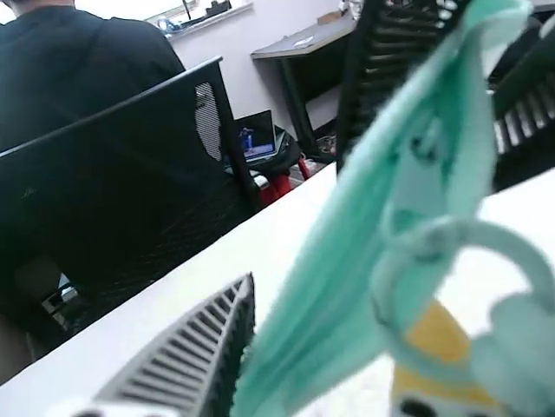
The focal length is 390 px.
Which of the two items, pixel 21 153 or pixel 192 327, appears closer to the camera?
pixel 192 327

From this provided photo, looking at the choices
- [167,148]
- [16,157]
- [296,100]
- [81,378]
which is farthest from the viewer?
[296,100]

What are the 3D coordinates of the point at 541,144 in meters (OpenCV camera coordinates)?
(0.062, -0.015, 0.092)

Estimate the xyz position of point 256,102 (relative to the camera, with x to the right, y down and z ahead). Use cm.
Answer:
(-11.9, -59.1, 218.0)

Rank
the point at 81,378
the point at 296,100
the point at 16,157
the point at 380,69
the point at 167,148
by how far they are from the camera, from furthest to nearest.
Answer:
the point at 296,100
the point at 167,148
the point at 16,157
the point at 81,378
the point at 380,69

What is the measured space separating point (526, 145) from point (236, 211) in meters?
0.796

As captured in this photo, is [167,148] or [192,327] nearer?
[192,327]

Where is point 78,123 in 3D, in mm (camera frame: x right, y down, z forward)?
(-316, -134, 624)

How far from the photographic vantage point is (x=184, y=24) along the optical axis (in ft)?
6.316

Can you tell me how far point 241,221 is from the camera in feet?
2.885

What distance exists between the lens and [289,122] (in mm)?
2324

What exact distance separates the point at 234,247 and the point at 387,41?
1.513 ft

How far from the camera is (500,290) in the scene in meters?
0.342

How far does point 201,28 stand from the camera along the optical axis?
77.22 inches

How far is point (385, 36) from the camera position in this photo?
0.095 m

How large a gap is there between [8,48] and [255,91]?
157.3 centimetres

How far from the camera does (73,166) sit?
0.641 metres

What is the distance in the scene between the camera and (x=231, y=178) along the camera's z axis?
0.861m

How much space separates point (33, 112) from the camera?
2.236 ft

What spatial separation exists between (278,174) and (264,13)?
1131mm

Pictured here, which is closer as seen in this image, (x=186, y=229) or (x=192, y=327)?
(x=192, y=327)

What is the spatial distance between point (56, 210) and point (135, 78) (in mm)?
282

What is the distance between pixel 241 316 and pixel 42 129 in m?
0.720
